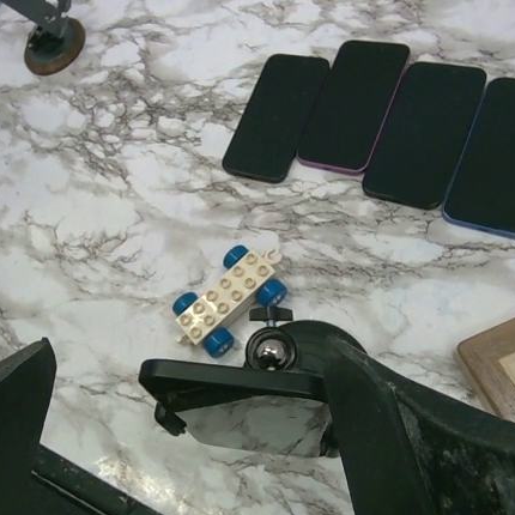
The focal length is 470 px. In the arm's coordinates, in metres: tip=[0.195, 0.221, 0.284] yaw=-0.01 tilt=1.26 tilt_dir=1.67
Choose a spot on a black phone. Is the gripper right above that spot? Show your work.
Black phone: pixel (436, 102)
Going straight down, the gripper lands at: (210, 366)
Gap right in the image ≈ 0.149 m
Gap up in the image ≈ 0.280 m
Image right, in the arm's axes = (cos(yaw), sin(yaw)) = (cos(-0.01), sin(-0.01)) = (1.000, -0.010)
Image up, in the arm's axes = (-sin(yaw), cos(yaw)) = (0.010, 1.000)
Move = gap right × image right + gap up × image up = 0.149 × (1.000, -0.010) + 0.280 × (0.010, 1.000) = (0.152, 0.279) m
Goal = tip + move = (0.195, 0.221) + (0.152, 0.279) = (0.347, 0.500) m
Distance to move = √(0.152² + 0.279²) = 0.318 m
Lined up (within 0.02 m)? 0.318 ≥ 0.02, so no
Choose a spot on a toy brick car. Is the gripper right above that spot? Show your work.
Toy brick car: pixel (205, 316)
Going straight down, the gripper lands at: (210, 366)
Gap right in the image ≈ -0.073 m
Gap up in the image ≈ 0.092 m
Image right, in the arm's axes = (cos(yaw), sin(yaw)) = (cos(-0.01), sin(-0.01)) = (1.000, -0.010)
Image up, in the arm's axes = (-sin(yaw), cos(yaw)) = (0.010, 1.000)
Move = gap right × image right + gap up × image up = -0.073 × (1.000, -0.010) + 0.092 × (0.010, 1.000) = (-0.072, 0.093) m
Goal = tip + move = (0.195, 0.221) + (-0.072, 0.093) = (0.123, 0.314) m
Distance to move = √((-0.072)² + 0.093²) = 0.118 m
Lined up (within 0.02 m)? 0.118 ≥ 0.02, so no
